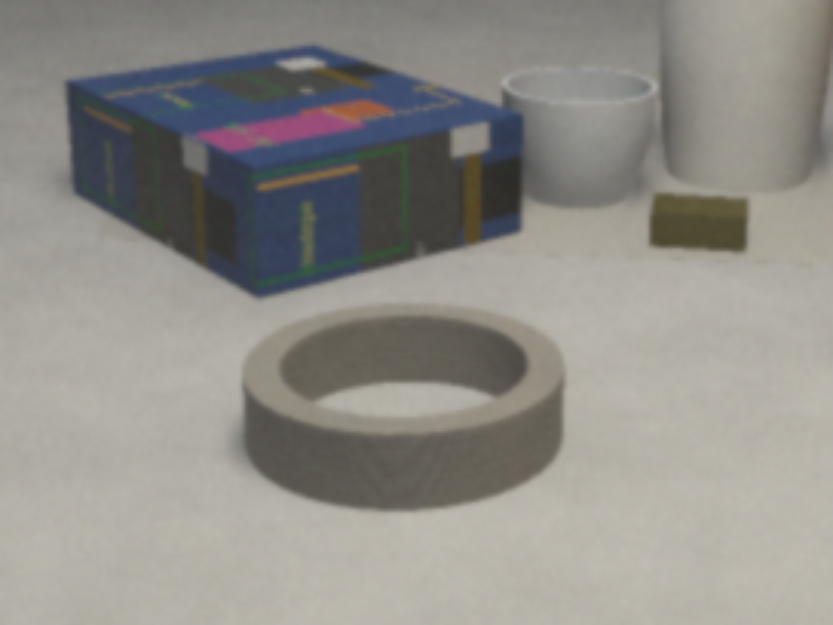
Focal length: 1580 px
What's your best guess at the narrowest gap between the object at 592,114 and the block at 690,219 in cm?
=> 2.4
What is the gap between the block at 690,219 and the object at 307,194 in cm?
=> 5.5
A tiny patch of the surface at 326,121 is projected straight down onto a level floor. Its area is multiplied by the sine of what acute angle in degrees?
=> 90
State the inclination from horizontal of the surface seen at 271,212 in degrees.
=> 90
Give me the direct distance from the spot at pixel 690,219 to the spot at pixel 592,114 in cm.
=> 6.6
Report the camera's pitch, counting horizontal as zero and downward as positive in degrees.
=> 22
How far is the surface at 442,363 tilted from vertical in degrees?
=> 0
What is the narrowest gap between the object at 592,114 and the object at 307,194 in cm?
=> 2.1
